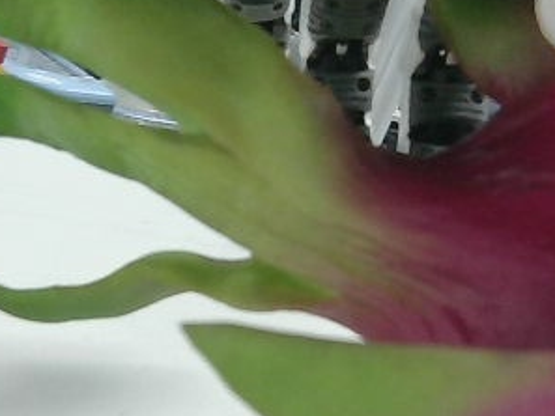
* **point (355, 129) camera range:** 12.3 cm
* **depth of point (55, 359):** 30.6 cm
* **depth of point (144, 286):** 19.4 cm
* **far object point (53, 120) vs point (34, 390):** Point (34, 390)
